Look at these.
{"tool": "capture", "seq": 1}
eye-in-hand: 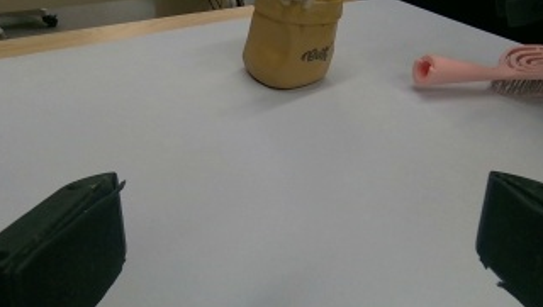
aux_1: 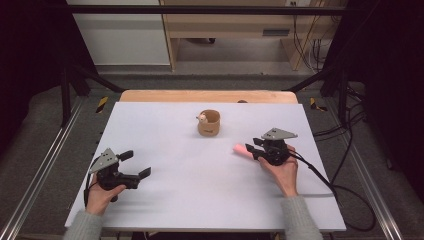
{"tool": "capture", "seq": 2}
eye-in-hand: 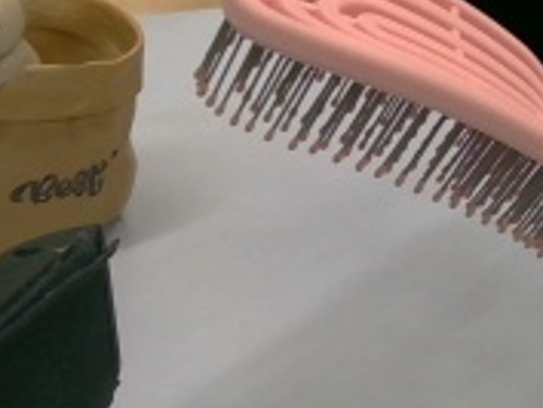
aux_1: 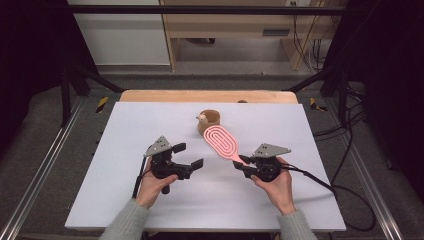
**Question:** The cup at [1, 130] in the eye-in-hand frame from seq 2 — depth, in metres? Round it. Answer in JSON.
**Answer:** {"estimate_m": 0.22}

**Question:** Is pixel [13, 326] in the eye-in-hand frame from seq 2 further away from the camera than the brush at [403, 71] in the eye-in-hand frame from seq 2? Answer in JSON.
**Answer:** {"estimate": false}

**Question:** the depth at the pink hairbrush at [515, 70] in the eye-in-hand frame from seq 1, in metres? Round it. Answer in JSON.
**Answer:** {"estimate_m": 0.38}

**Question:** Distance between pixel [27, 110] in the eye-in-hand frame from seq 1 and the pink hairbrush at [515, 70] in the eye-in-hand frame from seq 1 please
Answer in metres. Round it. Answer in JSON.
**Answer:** {"estimate_m": 0.45}

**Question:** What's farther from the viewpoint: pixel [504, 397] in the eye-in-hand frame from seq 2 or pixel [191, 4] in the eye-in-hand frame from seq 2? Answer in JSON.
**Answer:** {"estimate": "pixel [191, 4] in the eye-in-hand frame from seq 2"}

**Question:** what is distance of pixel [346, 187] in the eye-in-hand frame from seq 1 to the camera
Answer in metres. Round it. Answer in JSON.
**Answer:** {"estimate_m": 0.24}

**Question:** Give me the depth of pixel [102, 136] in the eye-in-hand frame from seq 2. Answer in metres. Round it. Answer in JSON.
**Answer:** {"estimate_m": 0.24}

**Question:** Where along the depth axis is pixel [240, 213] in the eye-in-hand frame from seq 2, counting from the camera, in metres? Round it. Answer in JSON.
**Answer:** {"estimate_m": 0.31}

